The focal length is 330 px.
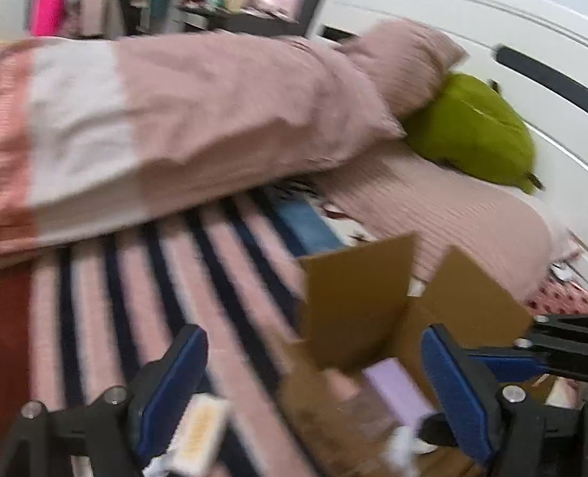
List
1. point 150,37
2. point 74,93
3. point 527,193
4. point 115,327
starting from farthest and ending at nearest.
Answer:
1. point 527,193
2. point 150,37
3. point 74,93
4. point 115,327

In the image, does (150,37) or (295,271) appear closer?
(295,271)

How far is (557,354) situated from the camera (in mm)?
122

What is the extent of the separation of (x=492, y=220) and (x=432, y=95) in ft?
0.995

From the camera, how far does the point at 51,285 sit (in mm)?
347

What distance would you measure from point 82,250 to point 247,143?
0.970 ft

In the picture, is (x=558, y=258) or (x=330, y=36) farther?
(x=330, y=36)

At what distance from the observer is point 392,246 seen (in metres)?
0.272

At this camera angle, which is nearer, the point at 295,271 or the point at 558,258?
the point at 295,271

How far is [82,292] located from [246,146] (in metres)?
0.315

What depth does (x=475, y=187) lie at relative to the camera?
594 mm

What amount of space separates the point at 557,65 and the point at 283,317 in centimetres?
83.7

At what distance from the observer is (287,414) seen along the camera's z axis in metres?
0.297

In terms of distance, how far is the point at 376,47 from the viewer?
54.0 centimetres

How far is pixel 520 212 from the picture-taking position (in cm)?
52.2

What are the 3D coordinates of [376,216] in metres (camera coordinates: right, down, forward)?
(0.142, -0.038, 0.553)

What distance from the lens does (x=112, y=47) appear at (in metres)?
0.454

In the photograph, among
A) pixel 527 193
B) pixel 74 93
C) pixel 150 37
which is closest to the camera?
pixel 74 93

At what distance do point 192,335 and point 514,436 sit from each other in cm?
10.6

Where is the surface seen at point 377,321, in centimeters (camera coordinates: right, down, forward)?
(8.1, 8.1, 30.6)

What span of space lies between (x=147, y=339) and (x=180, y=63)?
434 mm

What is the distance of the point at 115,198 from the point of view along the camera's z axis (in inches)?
15.84

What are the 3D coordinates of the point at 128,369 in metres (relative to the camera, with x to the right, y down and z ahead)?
(-0.177, 0.138, 0.295)
